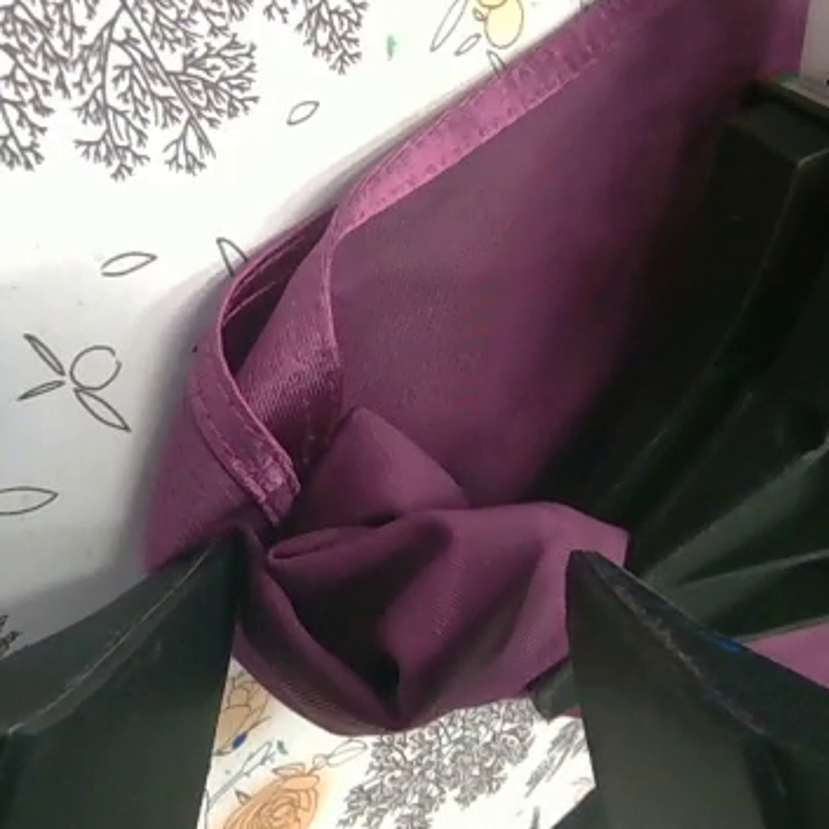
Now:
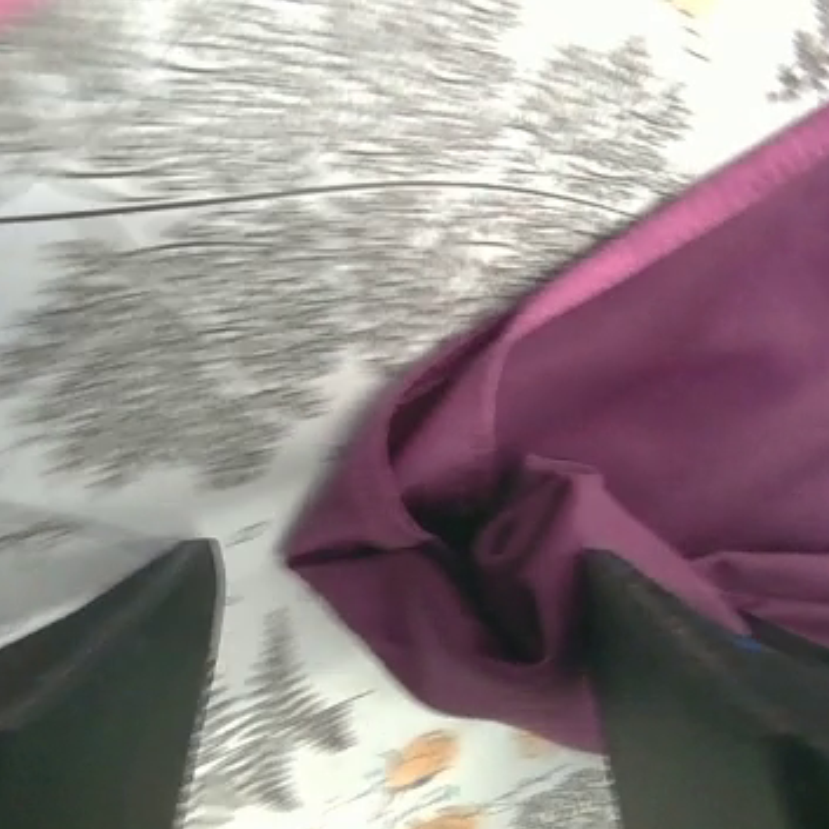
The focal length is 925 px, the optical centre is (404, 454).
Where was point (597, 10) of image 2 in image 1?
out of view
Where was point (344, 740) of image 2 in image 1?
hidden
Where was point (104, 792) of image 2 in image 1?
on the gripper
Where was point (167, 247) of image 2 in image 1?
out of view
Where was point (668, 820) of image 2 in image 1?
on the gripper
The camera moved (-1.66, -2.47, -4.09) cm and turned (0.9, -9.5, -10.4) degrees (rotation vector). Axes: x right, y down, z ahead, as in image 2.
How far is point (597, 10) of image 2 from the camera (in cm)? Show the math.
Same point in image 1: out of view, so can't triangulate
Depth by eye: about 13.9 cm
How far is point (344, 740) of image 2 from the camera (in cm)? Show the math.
Same point in image 1: hidden, so can't triangulate
Depth by eye: about 20.2 cm
